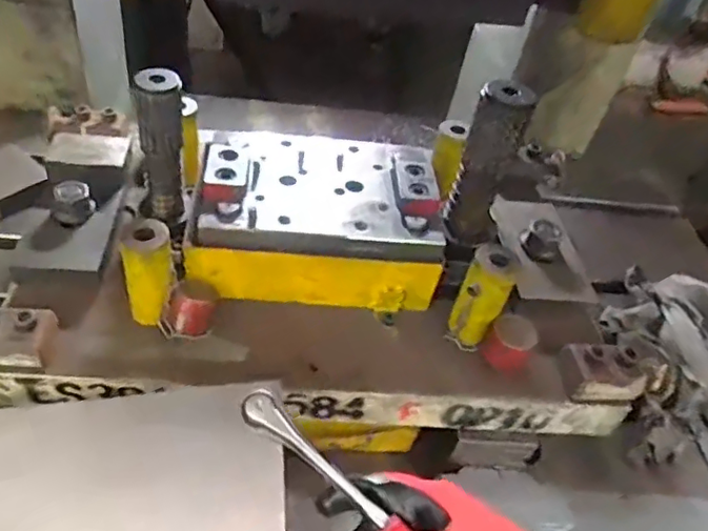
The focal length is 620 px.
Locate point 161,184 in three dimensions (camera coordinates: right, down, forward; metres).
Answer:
(-0.183, -0.077, 0.578)

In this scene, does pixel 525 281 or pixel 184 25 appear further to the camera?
pixel 184 25

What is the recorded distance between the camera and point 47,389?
512 mm

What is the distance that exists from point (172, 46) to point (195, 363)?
2.01m

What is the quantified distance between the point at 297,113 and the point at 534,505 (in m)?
1.20

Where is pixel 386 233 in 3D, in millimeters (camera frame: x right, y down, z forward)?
(29, -29, 569)

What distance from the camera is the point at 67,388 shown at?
0.51m

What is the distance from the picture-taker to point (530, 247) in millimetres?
676

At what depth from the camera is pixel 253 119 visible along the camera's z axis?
1.48 metres

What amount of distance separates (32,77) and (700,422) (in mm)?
1039

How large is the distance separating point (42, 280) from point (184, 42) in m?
1.96

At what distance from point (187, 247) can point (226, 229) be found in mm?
44

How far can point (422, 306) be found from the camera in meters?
0.61

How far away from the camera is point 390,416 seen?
22.22 inches

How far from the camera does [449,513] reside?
0.39 meters

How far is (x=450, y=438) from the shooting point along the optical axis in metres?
0.62

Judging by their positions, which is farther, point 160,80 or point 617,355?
point 617,355

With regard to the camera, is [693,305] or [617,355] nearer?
[617,355]

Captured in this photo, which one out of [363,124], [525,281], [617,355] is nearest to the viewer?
[617,355]

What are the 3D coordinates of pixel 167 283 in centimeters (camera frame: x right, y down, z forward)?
(-16.1, 1.5, 52.5)

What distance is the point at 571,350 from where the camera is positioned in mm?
579

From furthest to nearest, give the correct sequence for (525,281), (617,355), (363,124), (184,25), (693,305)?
(184,25) > (363,124) > (693,305) > (525,281) > (617,355)

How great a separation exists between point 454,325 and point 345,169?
0.617 feet
